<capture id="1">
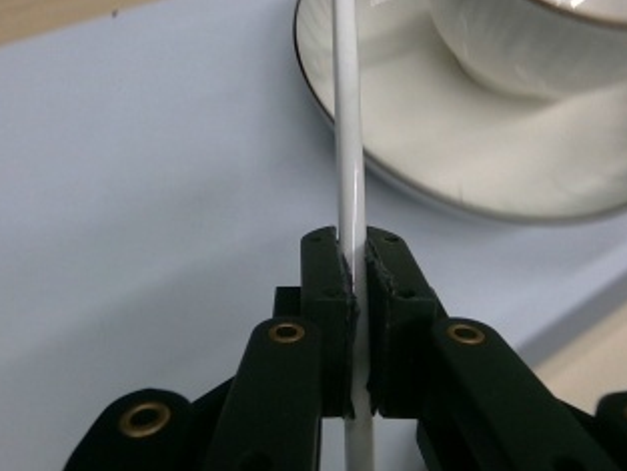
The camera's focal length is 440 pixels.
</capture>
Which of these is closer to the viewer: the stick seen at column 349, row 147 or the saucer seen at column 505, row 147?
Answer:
The stick is closest.
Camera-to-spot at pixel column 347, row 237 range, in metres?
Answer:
Looks like 0.098 metres.
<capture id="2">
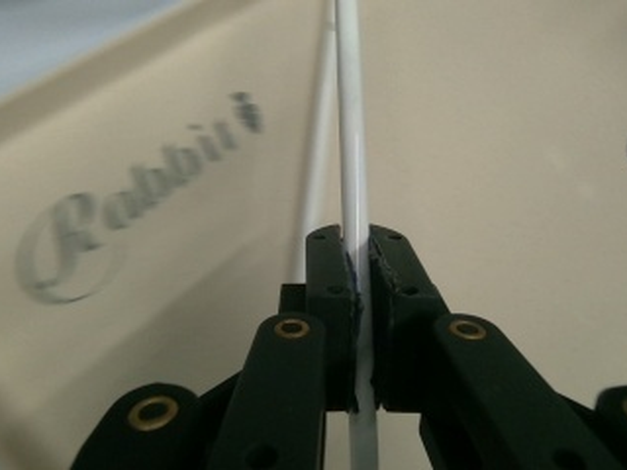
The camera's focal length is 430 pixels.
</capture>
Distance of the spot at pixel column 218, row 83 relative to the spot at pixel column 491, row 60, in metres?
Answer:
Around 0.136 metres, point to point.
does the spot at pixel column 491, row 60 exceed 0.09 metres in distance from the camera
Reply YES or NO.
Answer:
YES
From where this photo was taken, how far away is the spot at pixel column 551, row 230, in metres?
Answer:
Estimated at 0.181 metres.
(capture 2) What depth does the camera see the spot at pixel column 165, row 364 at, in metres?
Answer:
Maybe 0.134 metres.
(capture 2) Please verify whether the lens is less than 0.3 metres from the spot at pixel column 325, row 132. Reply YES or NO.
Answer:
YES
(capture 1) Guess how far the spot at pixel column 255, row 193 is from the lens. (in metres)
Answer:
Roughly 0.191 metres.
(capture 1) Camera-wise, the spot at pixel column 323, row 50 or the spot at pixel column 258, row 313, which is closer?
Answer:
The spot at pixel column 258, row 313, I think.
